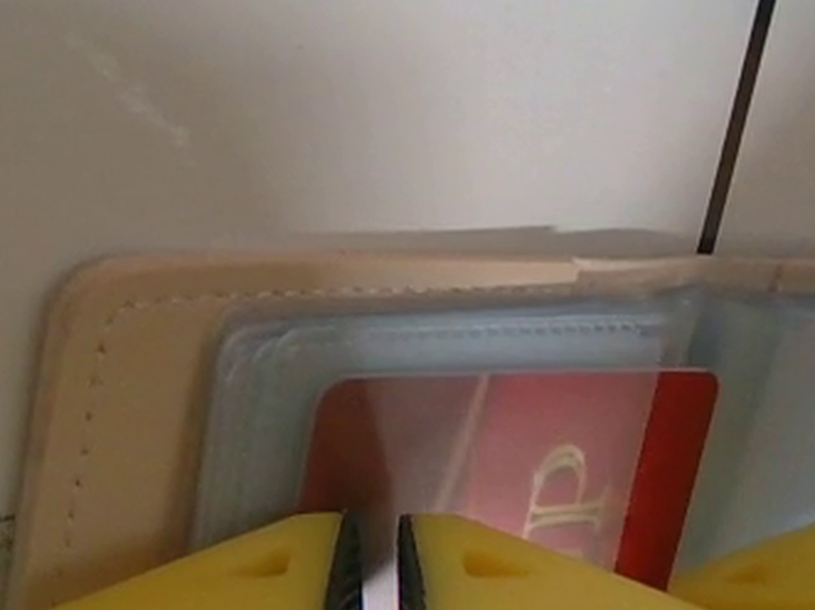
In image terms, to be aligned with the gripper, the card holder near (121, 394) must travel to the right.
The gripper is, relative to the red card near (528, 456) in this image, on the left.
